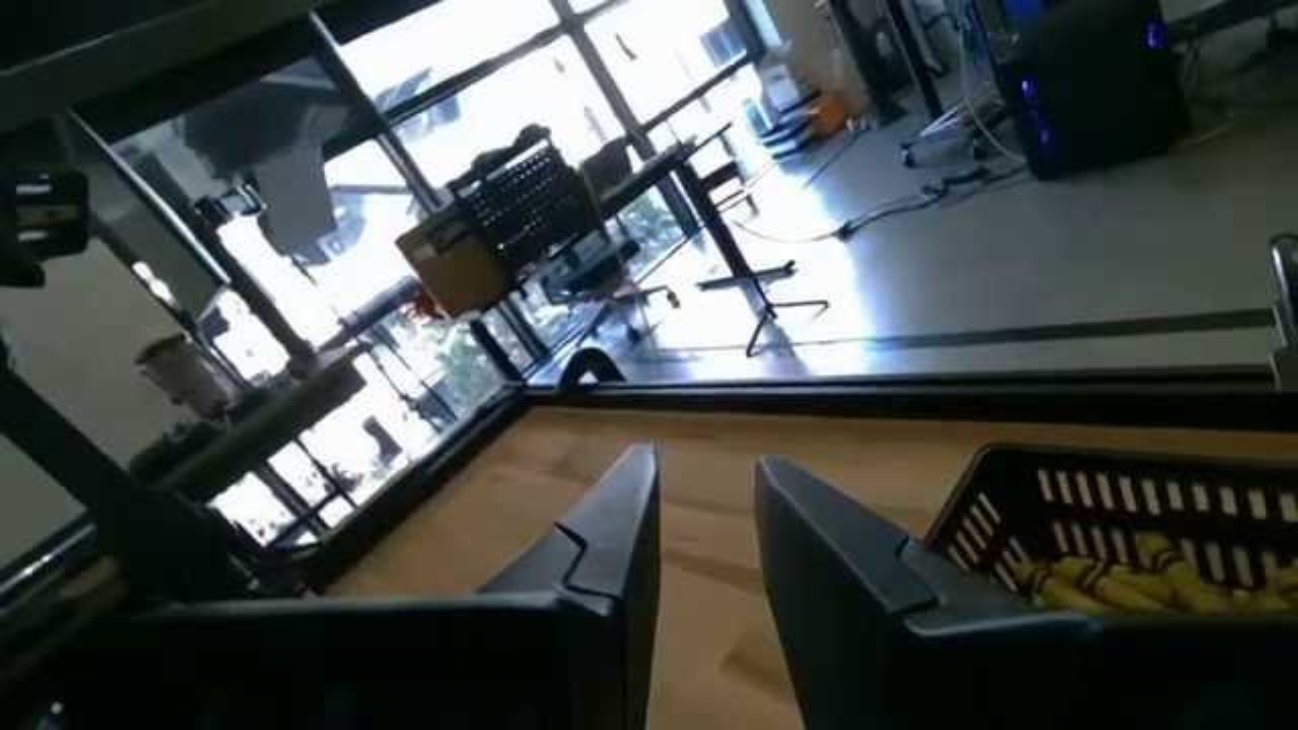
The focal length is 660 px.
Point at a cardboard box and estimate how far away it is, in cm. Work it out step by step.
Location: (453, 260)
Endpoints: (426, 219), (485, 309)
Size in pixels = √((485 − 426)² + (309 − 219)²) = 108 px
True size ≈ 38.8 cm
Distance from the camera = focal length × true size ÷ size in pixels = 660 × 38.8 ÷ 108 = 237.1 cm
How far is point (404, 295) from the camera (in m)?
3.516
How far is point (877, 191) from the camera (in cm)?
361.4
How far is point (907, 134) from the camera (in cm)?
409.3
